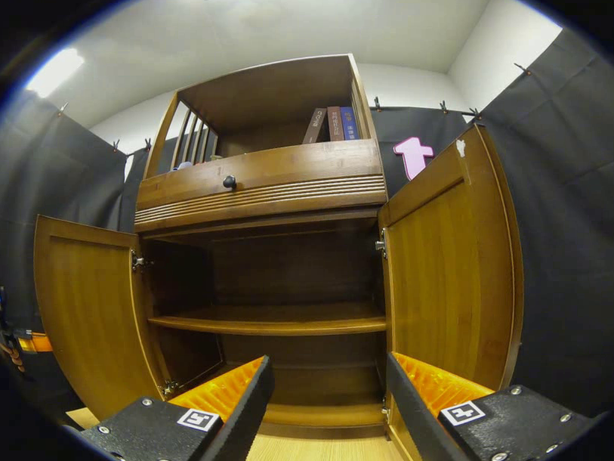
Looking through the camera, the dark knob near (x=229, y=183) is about 449 millimetres away.
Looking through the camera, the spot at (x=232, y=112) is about 825 millimetres away.
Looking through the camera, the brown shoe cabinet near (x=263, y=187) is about 456 millimetres away.
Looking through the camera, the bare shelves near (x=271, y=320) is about 506 millimetres away.
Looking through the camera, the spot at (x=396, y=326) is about 363 millimetres away.
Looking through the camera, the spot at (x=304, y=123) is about 916 millimetres away.
